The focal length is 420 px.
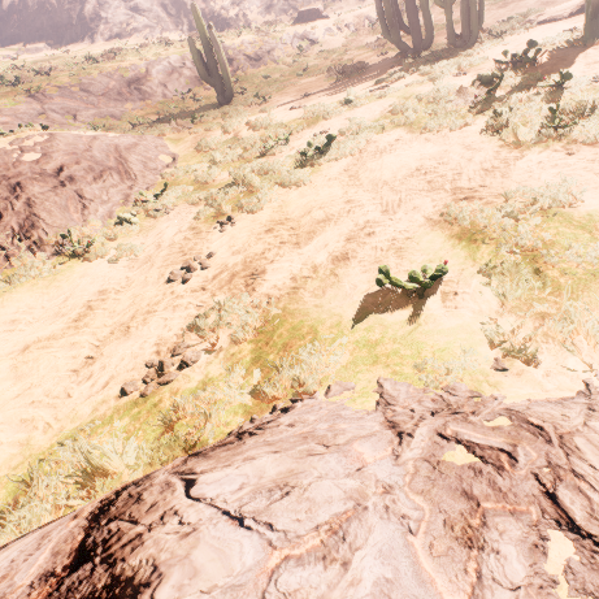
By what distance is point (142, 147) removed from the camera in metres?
12.9

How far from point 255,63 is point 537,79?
2199 centimetres

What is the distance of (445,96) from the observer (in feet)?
32.1

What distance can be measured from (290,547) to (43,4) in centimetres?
6237

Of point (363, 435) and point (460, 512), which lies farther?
point (363, 435)

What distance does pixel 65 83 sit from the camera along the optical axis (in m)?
22.9

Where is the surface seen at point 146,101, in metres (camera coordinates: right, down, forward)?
(-8.21, -10.85, 23.28)

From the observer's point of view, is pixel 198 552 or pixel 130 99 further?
pixel 130 99

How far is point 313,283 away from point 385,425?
333 cm

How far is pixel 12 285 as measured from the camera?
8.10 m

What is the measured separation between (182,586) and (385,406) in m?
1.71

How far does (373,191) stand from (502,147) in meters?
2.31

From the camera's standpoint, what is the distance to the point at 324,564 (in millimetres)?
1049

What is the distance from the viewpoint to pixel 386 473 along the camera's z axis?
1.41 metres

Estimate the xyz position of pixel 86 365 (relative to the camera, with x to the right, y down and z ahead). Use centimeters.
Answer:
(-248, 76, 529)

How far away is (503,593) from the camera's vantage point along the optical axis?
1002 millimetres

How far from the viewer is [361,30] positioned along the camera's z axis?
2783 centimetres

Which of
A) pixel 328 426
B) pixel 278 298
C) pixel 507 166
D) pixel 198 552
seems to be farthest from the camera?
pixel 507 166

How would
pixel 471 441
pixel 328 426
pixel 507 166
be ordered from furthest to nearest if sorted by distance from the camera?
1. pixel 507 166
2. pixel 328 426
3. pixel 471 441

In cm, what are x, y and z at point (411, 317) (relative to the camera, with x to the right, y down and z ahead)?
(110, 17, 393)

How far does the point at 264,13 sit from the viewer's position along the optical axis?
40.0 meters

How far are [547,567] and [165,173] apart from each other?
39.8 ft

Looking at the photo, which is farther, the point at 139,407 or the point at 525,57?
the point at 525,57
